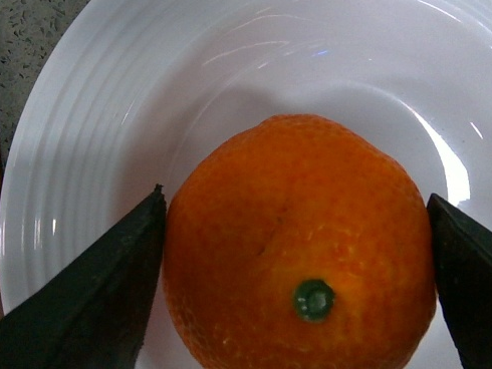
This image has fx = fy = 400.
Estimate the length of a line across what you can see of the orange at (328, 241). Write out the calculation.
Physical size ~ 5.9 cm
Endpoints: (166, 241), (430, 241)
Size in pixels = 430 - 166 = 264 px
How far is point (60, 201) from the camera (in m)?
0.113
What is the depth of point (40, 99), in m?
0.110
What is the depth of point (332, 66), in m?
0.145
